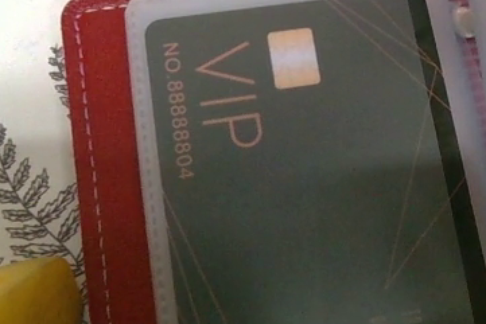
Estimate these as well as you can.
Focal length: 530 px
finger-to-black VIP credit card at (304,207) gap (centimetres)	1.4
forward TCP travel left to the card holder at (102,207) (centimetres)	0.5
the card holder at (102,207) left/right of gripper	left
